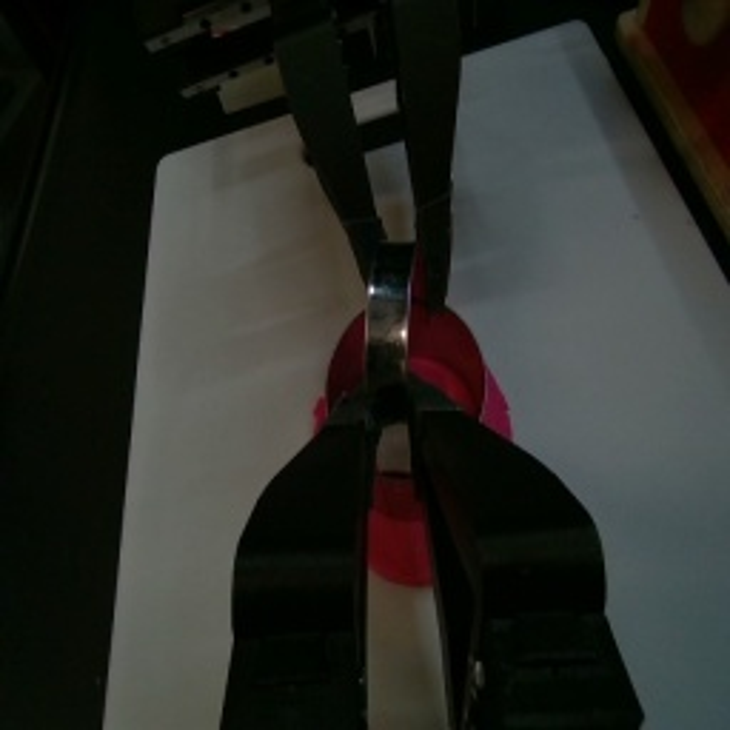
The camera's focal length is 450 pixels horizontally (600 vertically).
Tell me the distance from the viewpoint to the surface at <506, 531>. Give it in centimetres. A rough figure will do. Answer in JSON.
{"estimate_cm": 7}
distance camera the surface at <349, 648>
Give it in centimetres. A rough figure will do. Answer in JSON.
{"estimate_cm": 7}
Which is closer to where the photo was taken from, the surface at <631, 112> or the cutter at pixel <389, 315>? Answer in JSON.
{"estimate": "cutter at pixel <389, 315>"}
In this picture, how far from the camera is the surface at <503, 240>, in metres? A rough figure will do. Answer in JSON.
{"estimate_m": 0.23}
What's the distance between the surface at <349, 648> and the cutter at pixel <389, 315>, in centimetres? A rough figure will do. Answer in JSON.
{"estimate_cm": 8}
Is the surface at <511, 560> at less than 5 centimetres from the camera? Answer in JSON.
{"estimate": false}
